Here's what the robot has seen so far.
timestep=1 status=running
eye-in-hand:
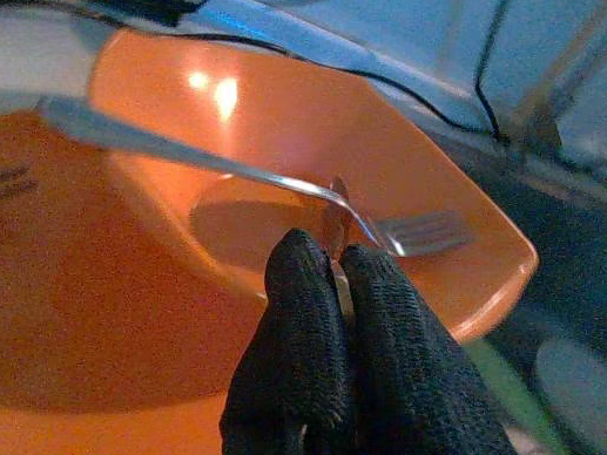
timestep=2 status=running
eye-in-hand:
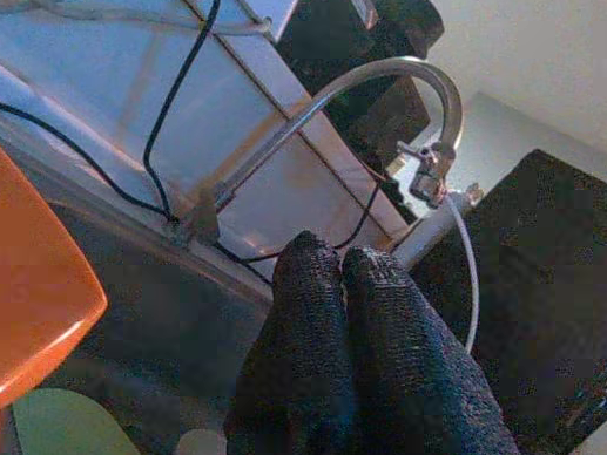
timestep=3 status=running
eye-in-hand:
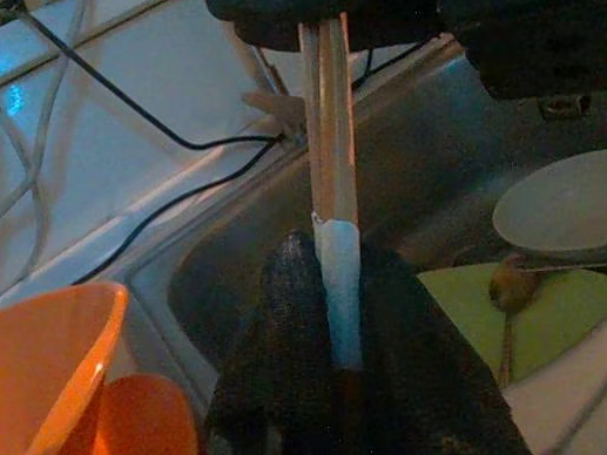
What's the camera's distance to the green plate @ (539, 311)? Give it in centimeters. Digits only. 38.6
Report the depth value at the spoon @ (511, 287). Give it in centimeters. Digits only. 41.8
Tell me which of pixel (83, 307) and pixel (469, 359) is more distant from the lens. pixel (83, 307)
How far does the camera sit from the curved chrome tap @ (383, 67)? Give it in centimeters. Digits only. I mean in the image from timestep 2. 50.8
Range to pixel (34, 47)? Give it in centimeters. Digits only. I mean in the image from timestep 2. 42.3
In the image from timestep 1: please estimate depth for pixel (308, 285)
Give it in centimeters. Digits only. 7.5
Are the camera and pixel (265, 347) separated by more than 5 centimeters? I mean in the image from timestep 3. yep
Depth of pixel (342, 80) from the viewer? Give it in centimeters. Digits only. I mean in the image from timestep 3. 10.4
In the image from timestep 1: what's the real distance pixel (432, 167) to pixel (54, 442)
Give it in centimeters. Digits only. 21.5
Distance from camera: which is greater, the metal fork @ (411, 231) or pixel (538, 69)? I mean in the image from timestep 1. pixel (538, 69)
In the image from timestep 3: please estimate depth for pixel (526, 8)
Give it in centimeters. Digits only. 8.1
